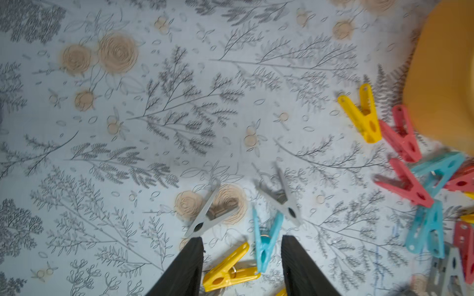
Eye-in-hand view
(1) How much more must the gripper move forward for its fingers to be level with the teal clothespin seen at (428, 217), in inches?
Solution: Around 2.2 in
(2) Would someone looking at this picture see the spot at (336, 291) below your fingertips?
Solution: Yep
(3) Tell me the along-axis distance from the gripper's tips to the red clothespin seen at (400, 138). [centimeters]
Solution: Around 8.8 cm
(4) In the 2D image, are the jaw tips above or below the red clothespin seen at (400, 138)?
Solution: Below
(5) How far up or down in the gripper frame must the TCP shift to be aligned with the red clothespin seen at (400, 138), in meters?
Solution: Up: 0.022 m
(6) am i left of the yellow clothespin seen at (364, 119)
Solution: Yep
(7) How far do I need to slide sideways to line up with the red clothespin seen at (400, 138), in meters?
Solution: Right: 0.160 m
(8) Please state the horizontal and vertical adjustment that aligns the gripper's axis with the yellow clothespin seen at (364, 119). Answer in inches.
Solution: Right: 4.8 in / up: 1.5 in
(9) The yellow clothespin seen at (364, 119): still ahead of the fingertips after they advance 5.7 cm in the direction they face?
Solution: Yep
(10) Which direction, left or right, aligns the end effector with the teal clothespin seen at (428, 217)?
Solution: Right
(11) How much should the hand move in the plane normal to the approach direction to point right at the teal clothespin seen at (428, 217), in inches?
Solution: Right: 7.5 in / down: 1.8 in
